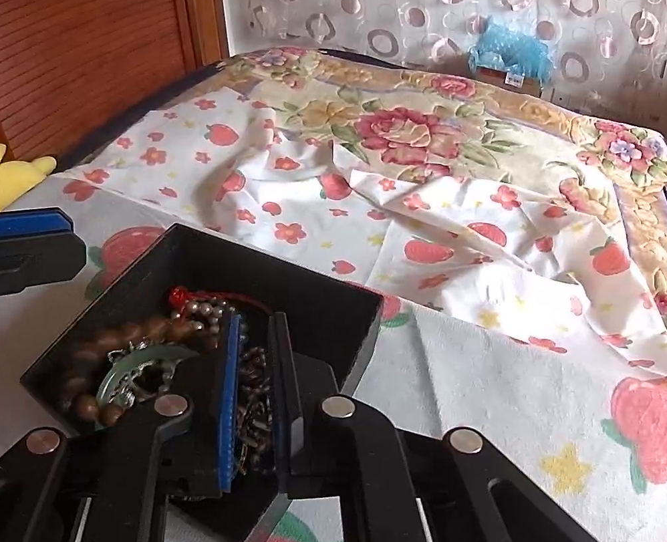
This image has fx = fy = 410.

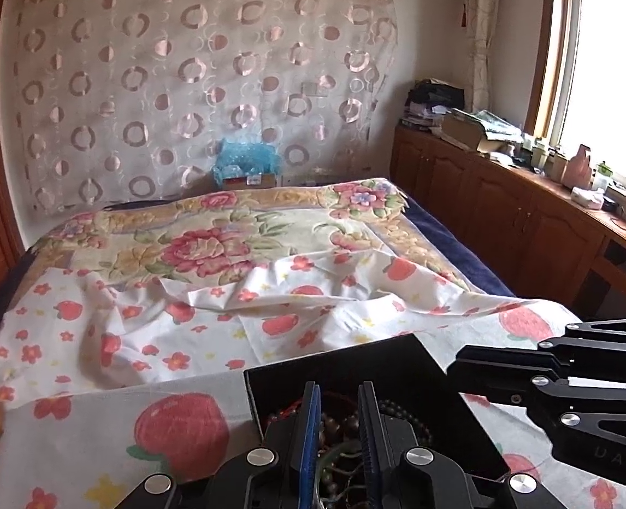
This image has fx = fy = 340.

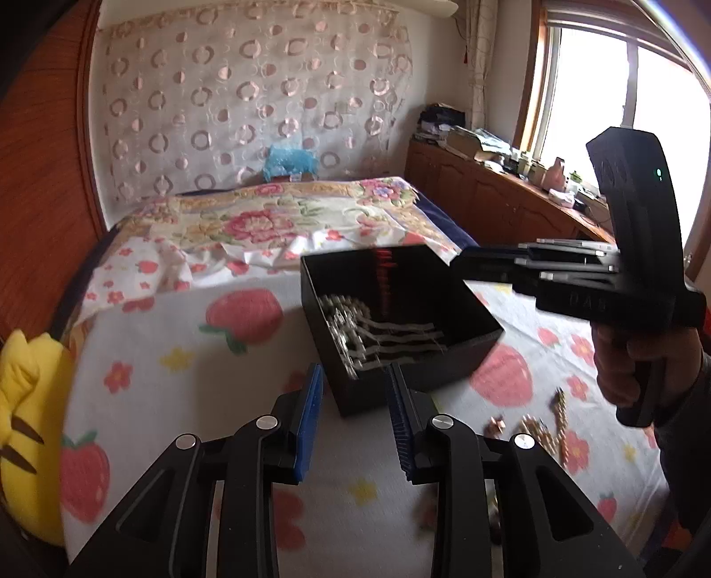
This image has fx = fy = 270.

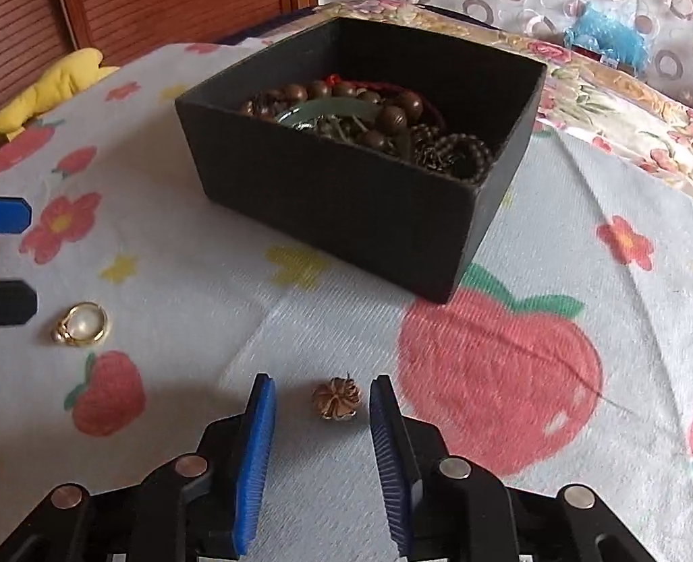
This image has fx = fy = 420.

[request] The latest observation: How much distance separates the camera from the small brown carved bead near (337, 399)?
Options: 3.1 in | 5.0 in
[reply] 5.0 in
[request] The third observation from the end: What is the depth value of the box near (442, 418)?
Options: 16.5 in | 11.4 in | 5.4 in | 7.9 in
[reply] 7.9 in
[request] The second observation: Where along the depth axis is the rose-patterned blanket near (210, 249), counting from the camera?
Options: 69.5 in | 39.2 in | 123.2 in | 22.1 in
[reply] 39.2 in
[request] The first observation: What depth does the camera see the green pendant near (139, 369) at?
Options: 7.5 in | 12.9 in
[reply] 7.5 in
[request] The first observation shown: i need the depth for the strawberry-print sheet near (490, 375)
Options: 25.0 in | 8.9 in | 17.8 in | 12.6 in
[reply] 8.9 in
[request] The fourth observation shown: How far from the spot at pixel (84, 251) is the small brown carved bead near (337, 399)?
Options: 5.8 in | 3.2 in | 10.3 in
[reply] 5.8 in
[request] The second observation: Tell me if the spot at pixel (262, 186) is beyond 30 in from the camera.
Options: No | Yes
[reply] Yes
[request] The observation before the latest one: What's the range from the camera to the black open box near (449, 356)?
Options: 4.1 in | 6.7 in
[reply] 6.7 in
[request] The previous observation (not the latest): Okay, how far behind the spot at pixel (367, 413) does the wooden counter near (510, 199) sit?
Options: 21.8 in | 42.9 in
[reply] 42.9 in
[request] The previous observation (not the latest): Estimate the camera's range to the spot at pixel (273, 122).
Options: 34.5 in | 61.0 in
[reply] 61.0 in
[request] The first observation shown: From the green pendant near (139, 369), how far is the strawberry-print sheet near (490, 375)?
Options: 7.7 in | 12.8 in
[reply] 7.7 in
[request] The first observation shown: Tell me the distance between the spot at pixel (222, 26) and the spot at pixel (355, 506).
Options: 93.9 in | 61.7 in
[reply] 93.9 in
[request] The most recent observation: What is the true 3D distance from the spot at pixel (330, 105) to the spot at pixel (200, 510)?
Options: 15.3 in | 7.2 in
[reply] 7.2 in
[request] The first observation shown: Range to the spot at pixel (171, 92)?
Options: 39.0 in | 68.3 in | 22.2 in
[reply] 39.0 in
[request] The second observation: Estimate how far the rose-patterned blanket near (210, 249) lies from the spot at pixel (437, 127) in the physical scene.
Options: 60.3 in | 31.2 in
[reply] 60.3 in
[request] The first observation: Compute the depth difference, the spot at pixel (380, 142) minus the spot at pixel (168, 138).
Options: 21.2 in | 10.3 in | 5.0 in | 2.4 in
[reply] 5.0 in
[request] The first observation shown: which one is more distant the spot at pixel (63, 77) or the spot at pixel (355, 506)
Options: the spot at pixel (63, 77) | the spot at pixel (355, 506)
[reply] the spot at pixel (63, 77)
